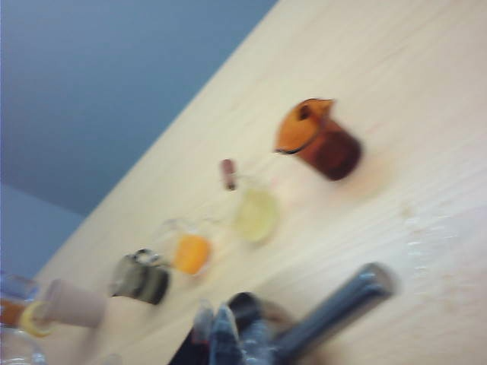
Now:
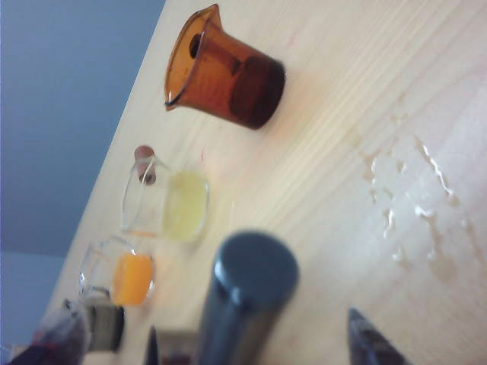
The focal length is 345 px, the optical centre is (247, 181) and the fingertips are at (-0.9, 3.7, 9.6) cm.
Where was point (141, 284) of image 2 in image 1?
[200, 260]
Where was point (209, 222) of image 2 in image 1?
[274, 232]
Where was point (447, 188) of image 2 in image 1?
[465, 263]
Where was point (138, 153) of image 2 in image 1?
[224, 165]
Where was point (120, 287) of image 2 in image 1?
[182, 257]
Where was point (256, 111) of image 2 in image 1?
[337, 170]
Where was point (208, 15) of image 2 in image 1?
[324, 104]
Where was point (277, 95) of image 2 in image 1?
[353, 164]
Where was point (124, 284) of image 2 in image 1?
[186, 256]
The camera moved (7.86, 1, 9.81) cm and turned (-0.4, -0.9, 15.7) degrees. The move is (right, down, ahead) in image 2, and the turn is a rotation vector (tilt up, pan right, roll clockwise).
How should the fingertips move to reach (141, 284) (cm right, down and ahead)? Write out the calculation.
Same point in image 1: (200, 260)
Lens distortion: small
Corrected for the turn = (200, 260) rotated by (0.4, 0.9, -15.7) degrees = (228, 266)
Shift in x = 228 - 141 = 87 px
Pixels from centre = 228 - 247 = -19 px
Depth = (focal length · move right - pixels from centre · move ahead) / shift = (345 · 7.86 - (-19) · 9.81) / 87 = (2711.7 - (-186.39)) / 87 = 2898.09 / 87 = 33.3 cm
Right of the camera = (x - centre x) · depth / focal length = (141 - 247) · 33.3 / 345 = -10.2 cm
Down from the camera = (y - centre y) · depth / focal length = (284 - 181) · 33.3 / 345 = 9.9 cm
From the fingertips = (right, down, depth) - fingertips = (-10.2, 9.9, 33.3) - (-0.9, 3.7, 9.6) = (-9.3, 6.2, 23.7) cm
Between the fingers? no
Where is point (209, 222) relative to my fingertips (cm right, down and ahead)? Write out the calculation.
Same point in image 1: (274, 232)
Lens distortion: small
Corrected for the turn = (274, 232) rotated by (0.4, 0.9, -15.7) degrees = (292, 220)
Shift in x = 292 - 209 = 83 px
Pixels from centre = 292 - 247 = 45 px
Depth = (focal length · move right - pixels from centre · move ahead) / shift = (345 · 7.86 - 45 · 9.81) / 83 = (2711.7 - 441.45) / 83 = 2270.25 / 83 = 27.4 cm
Right of the camera = (x - centre x) · depth / focal length = (209 - 247) · 27.4 / 345 = -3.0 cm
Down from the camera = (y - centre y) · depth / focal length = (222 - 181) · 27.4 / 345 = 3.3 cm
From the fingertips = (right, down, depth) - fingertips = (-3.0, 3.3, 27.4) - (-0.9, 3.7, 9.6) = (-2.1, -0.4, 17.8) cm
Between the fingers? no
